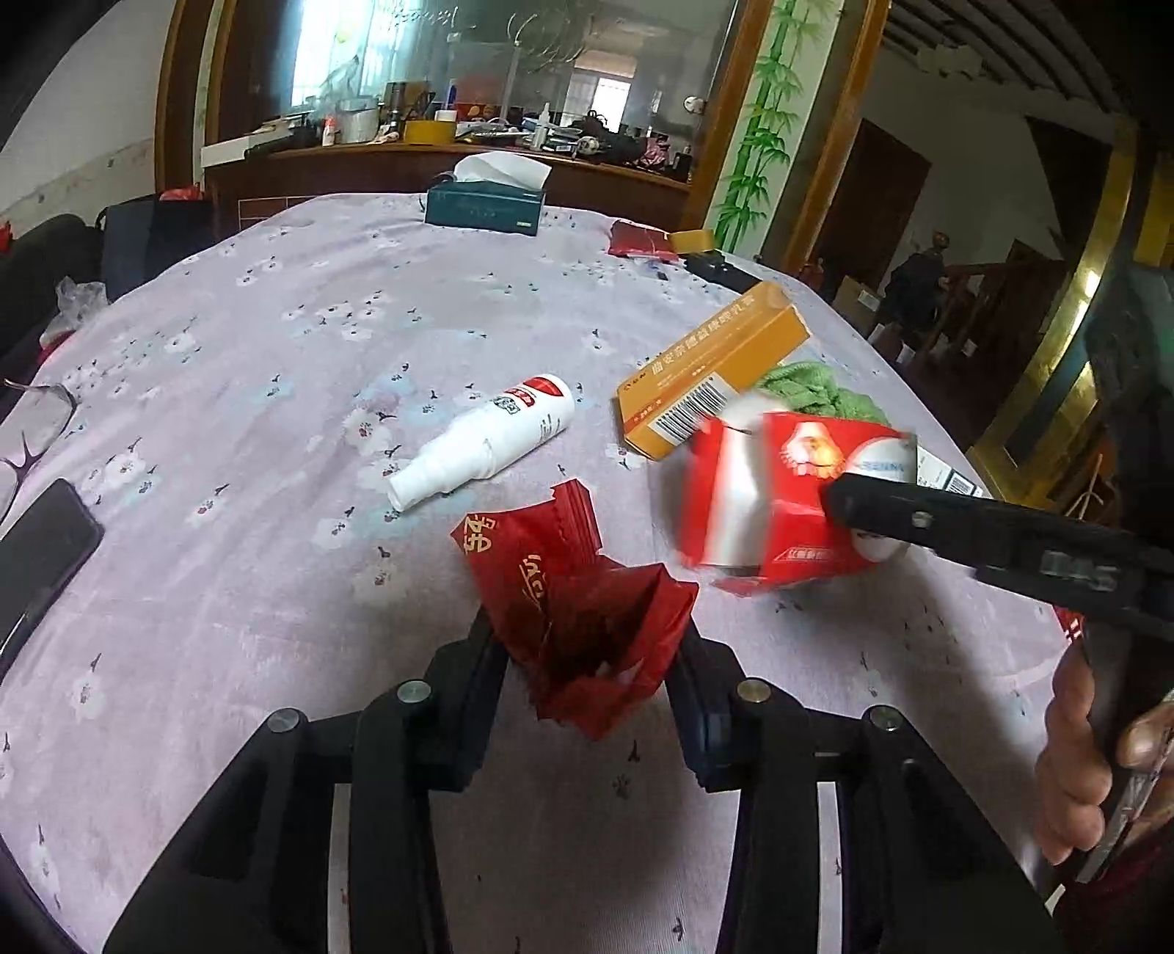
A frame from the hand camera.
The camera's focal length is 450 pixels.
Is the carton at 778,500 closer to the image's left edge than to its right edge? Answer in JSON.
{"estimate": "no"}
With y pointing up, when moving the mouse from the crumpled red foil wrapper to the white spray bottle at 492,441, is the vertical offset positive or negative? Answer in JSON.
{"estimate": "positive"}
